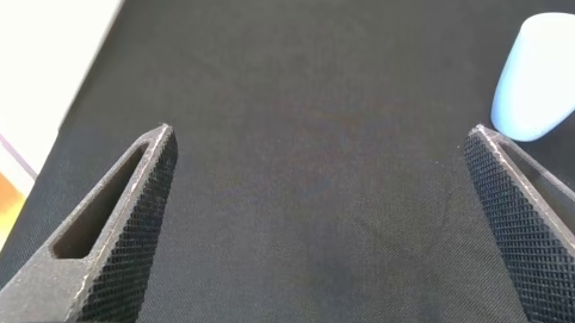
What's the z-distance of the point at (134,162) from the camera? No need to be exact.
=> 11cm
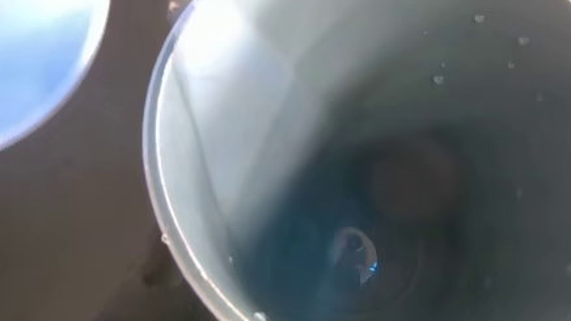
What's the z-distance of the point at (193,267) from the camera? No need to be exact.
=> 7cm
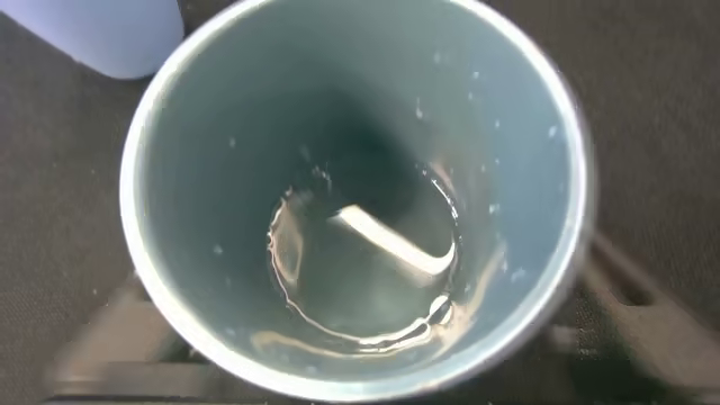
What's the z-distance of the point at (73,189) from the camera? No need to be exact.
=> 17cm
